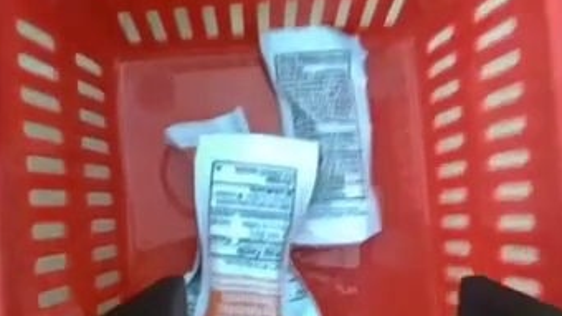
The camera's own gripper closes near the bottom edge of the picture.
Query: Does the hand have to go higher or lower in its camera image to point at the red tray @ <242, 7>? Tell me briefly.
Result: Move the hand up.
Query: Should the hand be moved left or right to match up with the red tray @ <242, 7>? Tell me briefly.
Result: I'd say left.
Query: How far should I advance the hand so its fingertips are level with the red tray @ <242, 7>? Round it. Tell me briefly.
Result: It's 5 cm.
